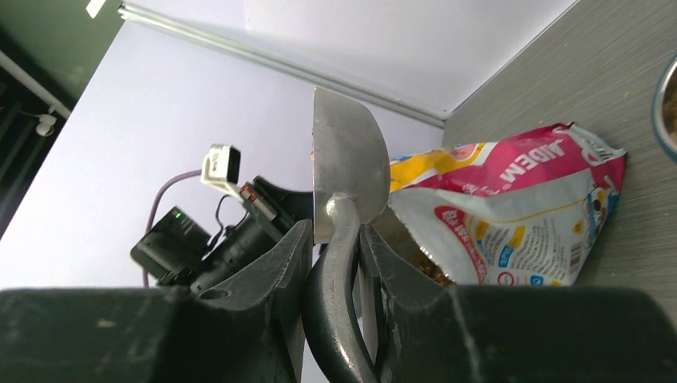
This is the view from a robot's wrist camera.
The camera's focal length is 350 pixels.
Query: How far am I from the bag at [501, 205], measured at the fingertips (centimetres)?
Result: 20.4 cm
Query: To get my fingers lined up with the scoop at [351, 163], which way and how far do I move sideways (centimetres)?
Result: 0.8 cm to the right
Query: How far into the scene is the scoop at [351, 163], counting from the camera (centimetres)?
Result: 16.6 cm
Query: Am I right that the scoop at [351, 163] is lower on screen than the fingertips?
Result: no
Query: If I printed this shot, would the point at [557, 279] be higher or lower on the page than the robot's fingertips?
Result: lower
